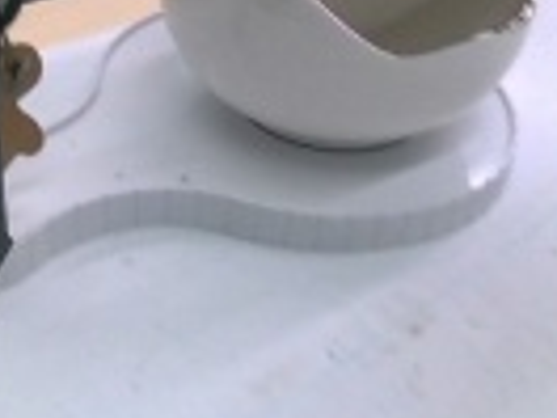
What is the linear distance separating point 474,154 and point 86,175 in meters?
0.146

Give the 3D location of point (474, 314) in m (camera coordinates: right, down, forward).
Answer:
(0.062, 0.032, 0.300)

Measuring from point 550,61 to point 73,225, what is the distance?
26.3 centimetres

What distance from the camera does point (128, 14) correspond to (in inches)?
17.93

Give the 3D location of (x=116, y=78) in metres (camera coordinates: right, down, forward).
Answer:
(-0.065, -0.052, 0.359)

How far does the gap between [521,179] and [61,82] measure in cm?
18.4

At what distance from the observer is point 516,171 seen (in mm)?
367

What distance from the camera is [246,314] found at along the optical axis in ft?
0.939

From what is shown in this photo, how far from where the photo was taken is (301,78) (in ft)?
0.956

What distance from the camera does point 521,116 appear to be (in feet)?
1.314

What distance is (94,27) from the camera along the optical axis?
17.05 inches

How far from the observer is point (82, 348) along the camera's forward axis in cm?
26.7

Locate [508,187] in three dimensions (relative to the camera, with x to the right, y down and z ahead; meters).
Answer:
(0.087, -0.009, 0.357)

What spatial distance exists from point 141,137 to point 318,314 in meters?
0.093

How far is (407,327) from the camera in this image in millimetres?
291

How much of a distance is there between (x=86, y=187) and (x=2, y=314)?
51 mm

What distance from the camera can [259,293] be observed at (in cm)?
29.4

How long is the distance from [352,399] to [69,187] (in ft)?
0.371
